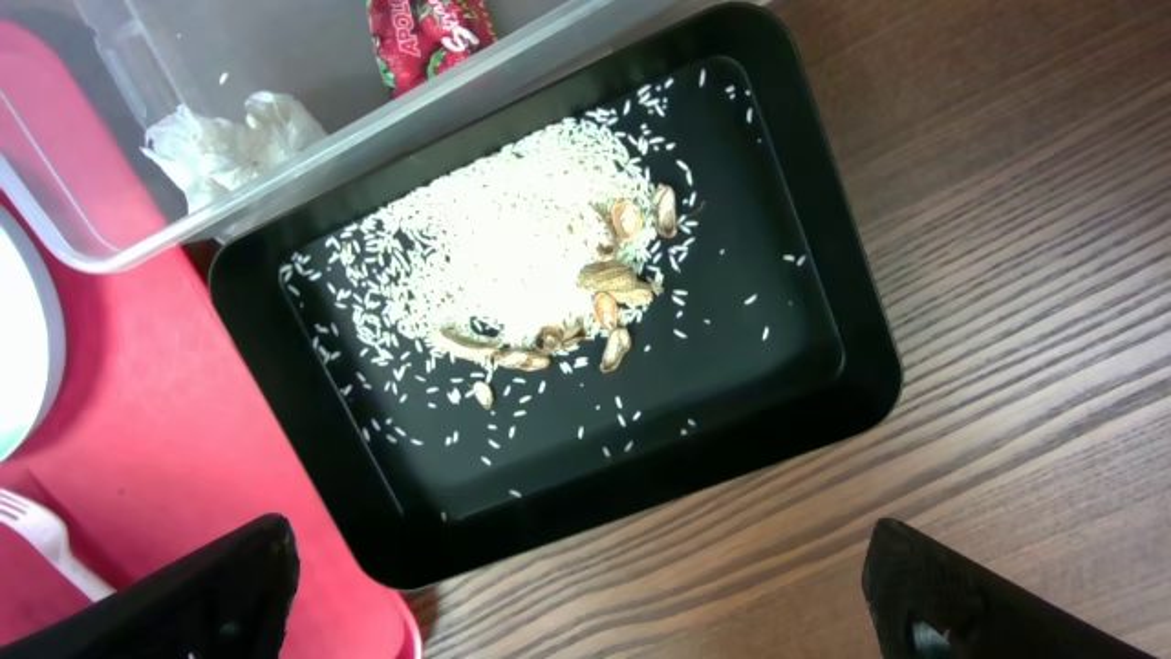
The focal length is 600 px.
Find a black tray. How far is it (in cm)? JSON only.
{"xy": [791, 392], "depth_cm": 29.5}
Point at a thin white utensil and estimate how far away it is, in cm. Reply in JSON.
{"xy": [50, 537], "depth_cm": 33.9}
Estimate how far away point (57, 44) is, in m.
0.274
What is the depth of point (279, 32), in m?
0.271
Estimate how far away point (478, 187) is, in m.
0.281
